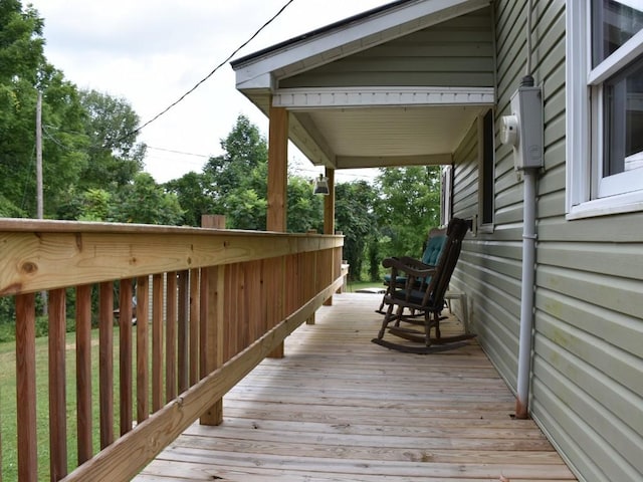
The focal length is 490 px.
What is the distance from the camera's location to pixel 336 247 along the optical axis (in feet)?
21.0

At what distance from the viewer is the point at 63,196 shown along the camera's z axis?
60.1 feet

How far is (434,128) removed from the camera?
5355mm

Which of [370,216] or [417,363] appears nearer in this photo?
[417,363]

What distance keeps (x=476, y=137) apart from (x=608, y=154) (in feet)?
9.91

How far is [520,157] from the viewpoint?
2.46 meters

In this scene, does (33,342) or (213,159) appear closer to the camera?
(33,342)

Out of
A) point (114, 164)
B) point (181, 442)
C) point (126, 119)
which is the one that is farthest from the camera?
point (126, 119)

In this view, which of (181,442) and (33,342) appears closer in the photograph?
(33,342)

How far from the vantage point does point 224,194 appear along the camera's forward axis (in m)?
21.1

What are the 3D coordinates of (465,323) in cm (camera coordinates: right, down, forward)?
(133, 77, 455)

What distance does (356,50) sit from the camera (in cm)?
370

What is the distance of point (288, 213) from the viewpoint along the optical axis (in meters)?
14.8

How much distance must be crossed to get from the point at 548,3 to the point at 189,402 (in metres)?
2.41

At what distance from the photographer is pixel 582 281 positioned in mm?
1867

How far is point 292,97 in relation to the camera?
379 centimetres

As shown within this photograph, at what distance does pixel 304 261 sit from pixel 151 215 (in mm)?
13202

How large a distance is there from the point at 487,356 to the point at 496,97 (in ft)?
6.43

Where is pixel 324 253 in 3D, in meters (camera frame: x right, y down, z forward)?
(0.03, 0.13, 5.29)

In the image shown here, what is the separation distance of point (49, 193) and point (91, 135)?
11.7 metres

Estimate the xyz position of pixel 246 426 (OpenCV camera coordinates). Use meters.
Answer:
(-0.36, 0.89, 2.38)

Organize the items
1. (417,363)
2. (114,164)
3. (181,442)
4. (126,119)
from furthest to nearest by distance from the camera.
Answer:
(126,119) > (114,164) > (417,363) > (181,442)

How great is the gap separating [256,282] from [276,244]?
0.39m
